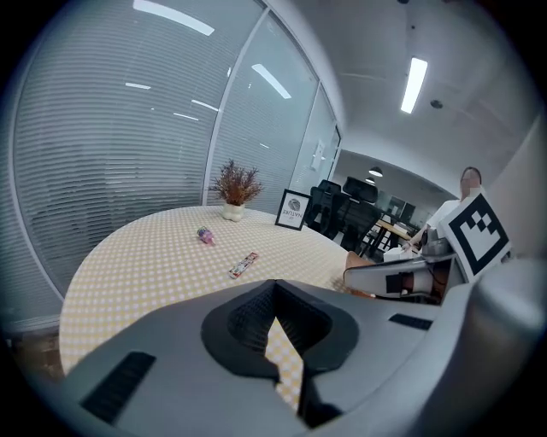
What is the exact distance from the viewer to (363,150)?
8.410 feet

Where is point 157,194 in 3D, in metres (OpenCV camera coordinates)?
(-0.622, -0.129, 0.553)

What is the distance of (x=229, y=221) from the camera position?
23.25 inches

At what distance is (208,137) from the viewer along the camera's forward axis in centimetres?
64.3

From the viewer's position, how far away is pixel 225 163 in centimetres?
80.7

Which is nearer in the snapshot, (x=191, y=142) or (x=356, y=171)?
(x=191, y=142)

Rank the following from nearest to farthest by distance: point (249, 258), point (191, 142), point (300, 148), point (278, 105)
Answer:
point (249, 258)
point (191, 142)
point (278, 105)
point (300, 148)

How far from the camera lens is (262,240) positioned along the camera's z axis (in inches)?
20.27

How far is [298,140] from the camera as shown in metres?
1.354

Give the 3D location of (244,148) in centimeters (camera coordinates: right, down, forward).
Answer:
(-21.5, -51.1, 87.2)

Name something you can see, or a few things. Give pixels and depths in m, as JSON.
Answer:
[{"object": "small pink wrapped sweet", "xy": [204, 235], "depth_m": 0.383}, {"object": "long snack wrapper", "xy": [243, 265], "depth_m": 0.338}]

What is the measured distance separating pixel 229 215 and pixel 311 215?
5.407 feet

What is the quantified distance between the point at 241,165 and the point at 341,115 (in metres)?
2.610

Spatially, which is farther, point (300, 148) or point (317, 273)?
point (300, 148)

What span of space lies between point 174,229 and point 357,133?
391.1 centimetres

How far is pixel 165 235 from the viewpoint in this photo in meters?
0.356

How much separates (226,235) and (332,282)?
41.1 cm

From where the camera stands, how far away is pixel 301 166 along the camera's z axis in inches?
64.83
